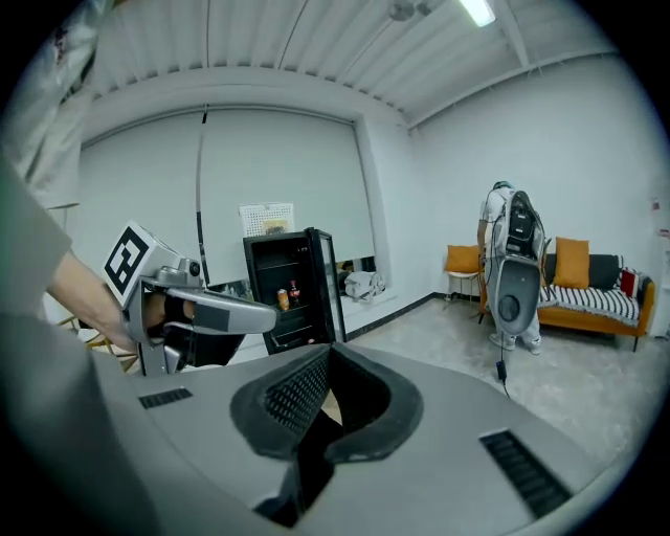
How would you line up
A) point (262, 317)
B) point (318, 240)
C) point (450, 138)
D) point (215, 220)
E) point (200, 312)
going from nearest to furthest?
point (200, 312)
point (262, 317)
point (318, 240)
point (215, 220)
point (450, 138)

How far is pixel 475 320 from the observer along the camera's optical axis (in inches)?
51.55

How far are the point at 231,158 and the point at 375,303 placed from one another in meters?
2.013

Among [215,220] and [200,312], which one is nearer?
[200,312]

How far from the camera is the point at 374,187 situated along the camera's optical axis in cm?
172.8

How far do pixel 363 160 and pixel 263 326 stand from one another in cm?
216.3

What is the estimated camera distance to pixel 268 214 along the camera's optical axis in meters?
0.912

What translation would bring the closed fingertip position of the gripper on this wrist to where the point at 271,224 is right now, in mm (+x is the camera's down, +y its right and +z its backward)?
(-295, -363, -798)

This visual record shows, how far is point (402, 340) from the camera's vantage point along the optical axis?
135.3 cm

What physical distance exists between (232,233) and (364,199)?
1.477 metres

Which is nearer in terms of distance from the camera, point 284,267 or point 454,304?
point 284,267

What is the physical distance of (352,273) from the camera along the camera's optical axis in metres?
1.732

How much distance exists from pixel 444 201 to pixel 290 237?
225.3 cm

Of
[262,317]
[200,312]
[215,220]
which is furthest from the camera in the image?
[215,220]

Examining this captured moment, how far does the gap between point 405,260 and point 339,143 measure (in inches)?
64.81

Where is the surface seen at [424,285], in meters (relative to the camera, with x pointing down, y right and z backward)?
(0.294, 1.306, -2.077)

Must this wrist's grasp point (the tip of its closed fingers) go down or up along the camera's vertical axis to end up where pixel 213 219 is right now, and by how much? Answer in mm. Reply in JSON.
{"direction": "up", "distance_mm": 433}

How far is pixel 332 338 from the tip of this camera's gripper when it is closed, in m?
0.918

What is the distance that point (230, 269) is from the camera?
1194 mm

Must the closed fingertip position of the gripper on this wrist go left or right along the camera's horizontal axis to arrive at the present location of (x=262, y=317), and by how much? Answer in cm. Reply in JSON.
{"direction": "left", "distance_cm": 6.4}

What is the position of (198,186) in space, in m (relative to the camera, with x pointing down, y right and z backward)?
(-0.671, -1.159, -1.040)

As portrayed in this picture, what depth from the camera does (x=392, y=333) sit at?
151.6 cm

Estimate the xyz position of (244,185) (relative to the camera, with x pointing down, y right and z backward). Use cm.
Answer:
(-70.3, -78.8, -122.1)

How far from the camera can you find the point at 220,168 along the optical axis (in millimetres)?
1110

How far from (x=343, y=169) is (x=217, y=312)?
6.433 ft

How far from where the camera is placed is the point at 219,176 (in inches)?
43.79

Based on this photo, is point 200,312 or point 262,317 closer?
point 200,312
